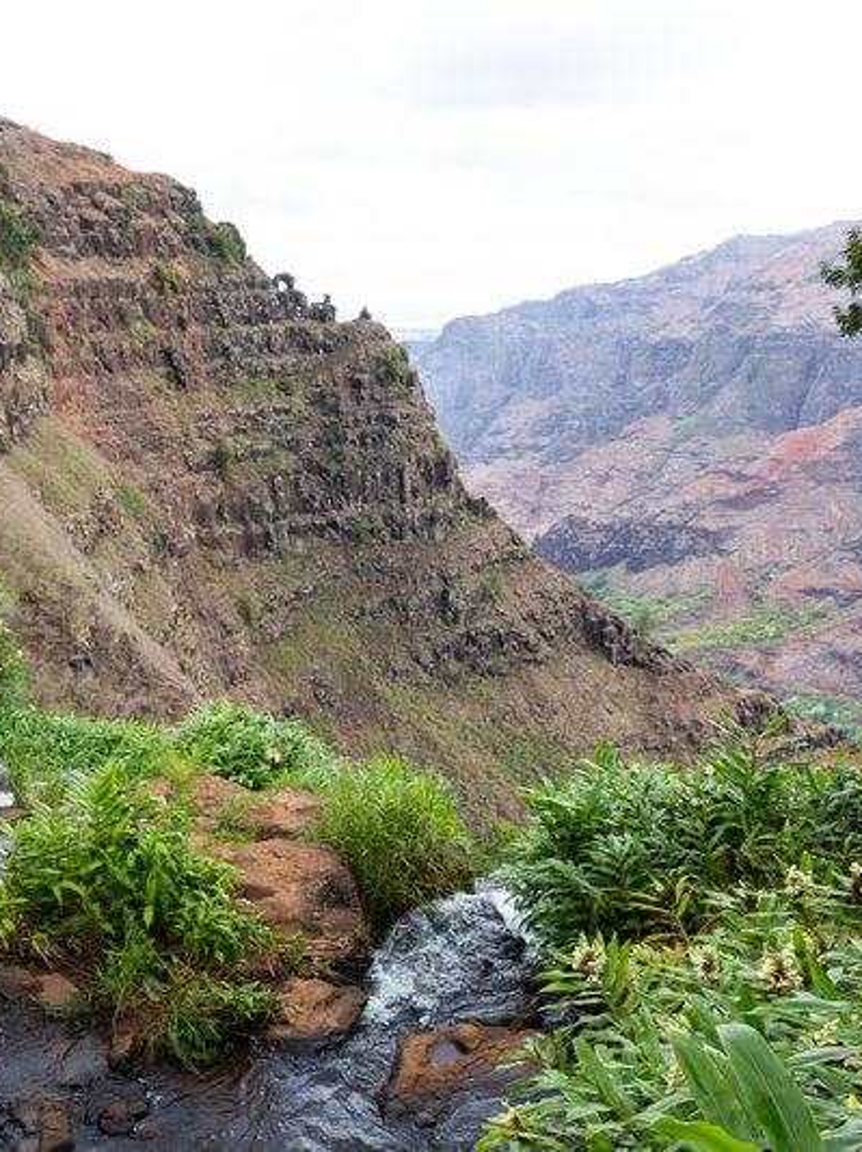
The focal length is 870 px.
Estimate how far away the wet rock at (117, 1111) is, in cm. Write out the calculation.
Edges: (85, 1108), (148, 1108)
Actual span: about 27.7 cm
Apparent span = 148 - 85 = 63 px
Distance from the camera = focal length * actual span / apparent span = 870 * 27.7 / 63 = 382.5 cm
